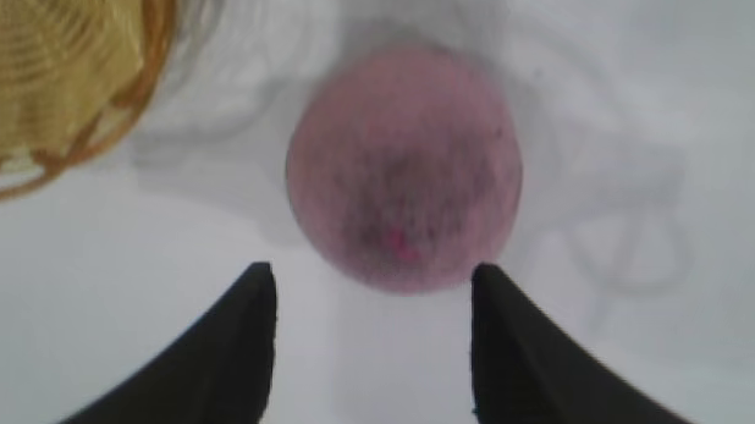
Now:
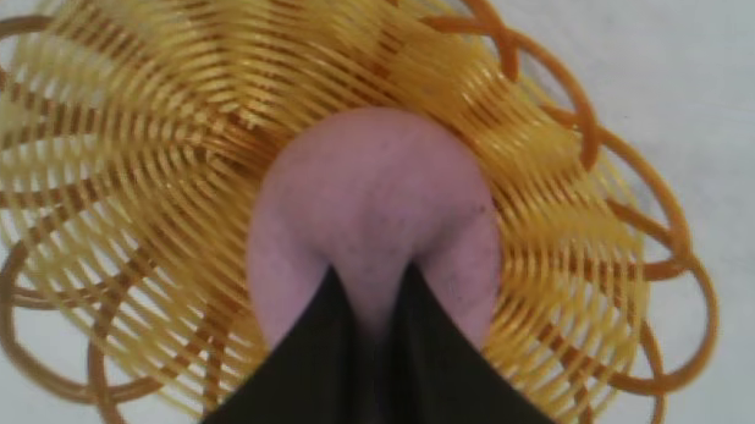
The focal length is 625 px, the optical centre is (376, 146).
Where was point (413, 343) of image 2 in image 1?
on the gripper
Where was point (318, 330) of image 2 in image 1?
on the gripper
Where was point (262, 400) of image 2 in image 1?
on the gripper
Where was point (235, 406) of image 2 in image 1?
on the gripper
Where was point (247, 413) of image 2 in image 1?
on the gripper
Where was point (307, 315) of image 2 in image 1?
on the gripper
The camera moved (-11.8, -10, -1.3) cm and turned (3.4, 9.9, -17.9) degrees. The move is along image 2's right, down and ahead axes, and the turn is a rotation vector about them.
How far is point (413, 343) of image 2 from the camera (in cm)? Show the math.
Same point in image 1: it moves with the camera, so can't triangulate
Depth ~ 9.0 cm
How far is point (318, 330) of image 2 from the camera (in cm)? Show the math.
Same point in image 1: it moves with the camera, so can't triangulate
Depth ~ 9.3 cm
